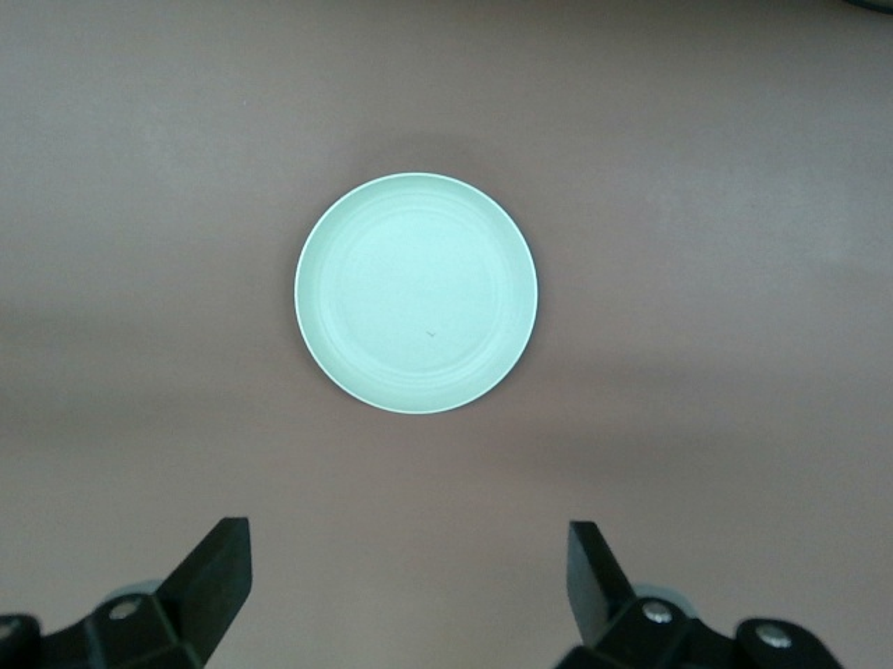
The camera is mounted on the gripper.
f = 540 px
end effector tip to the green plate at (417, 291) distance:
36 centimeters.
